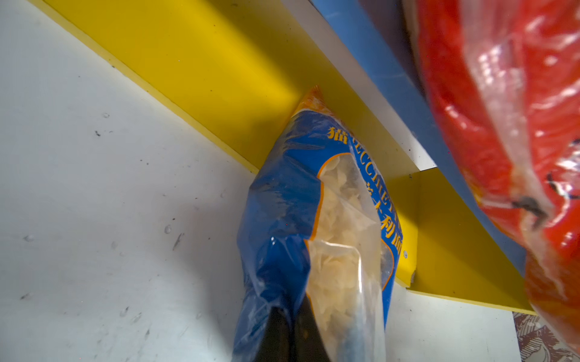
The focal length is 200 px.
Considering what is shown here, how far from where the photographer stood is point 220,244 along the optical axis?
16.2 centimetres

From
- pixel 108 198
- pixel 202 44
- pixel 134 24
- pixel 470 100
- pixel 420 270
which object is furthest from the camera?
pixel 420 270

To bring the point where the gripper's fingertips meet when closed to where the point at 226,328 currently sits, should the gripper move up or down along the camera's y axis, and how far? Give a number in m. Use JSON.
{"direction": "down", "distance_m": 0.054}

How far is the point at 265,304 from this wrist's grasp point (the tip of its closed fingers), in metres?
0.015

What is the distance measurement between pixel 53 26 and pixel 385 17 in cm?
20.2

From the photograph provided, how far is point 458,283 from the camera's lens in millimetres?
245

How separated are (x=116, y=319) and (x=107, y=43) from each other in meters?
0.167

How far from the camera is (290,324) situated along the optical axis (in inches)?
2.90

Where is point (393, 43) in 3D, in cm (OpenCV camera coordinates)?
(3.9, -4.6, 7.6)

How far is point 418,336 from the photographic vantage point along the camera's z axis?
11.01 inches

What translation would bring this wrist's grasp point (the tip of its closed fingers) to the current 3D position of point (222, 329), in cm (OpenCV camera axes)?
(-4.8, 5.4, 5.5)

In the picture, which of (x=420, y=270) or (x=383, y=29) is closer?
(x=383, y=29)

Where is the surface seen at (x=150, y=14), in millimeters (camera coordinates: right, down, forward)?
(-109, -119, 160)

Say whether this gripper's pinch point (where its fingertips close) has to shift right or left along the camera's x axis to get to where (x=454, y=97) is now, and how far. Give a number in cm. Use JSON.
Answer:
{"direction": "right", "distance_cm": 5.2}

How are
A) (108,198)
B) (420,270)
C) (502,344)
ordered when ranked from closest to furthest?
(108,198), (420,270), (502,344)

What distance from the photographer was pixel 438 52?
60 mm

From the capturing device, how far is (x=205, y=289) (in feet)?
0.489

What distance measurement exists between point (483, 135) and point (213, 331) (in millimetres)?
183

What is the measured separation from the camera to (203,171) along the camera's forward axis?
16.7 centimetres

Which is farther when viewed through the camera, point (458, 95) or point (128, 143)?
point (128, 143)

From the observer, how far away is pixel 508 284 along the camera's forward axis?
211 mm

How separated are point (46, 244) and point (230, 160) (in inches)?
4.62

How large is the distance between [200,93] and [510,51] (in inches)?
7.03

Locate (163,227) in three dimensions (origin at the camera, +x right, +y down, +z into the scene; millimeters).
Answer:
(-88, 34, 143)

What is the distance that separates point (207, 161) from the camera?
17.1cm

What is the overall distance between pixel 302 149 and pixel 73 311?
0.519 feet

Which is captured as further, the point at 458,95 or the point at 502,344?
the point at 502,344
